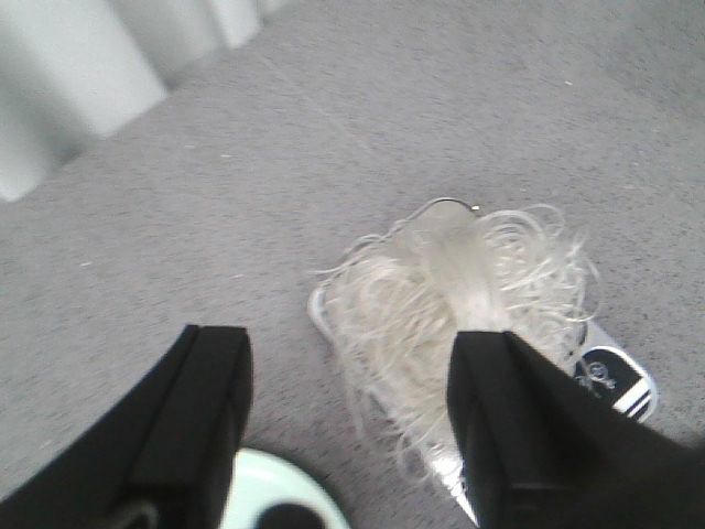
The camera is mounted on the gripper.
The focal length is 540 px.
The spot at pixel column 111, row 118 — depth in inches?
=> approximately 21 inches
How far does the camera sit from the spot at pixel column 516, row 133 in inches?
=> approximately 19 inches
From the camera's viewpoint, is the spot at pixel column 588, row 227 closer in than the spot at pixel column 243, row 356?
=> no
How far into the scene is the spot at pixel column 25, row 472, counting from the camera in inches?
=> approximately 15 inches
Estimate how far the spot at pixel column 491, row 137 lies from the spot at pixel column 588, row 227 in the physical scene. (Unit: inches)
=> approximately 4 inches
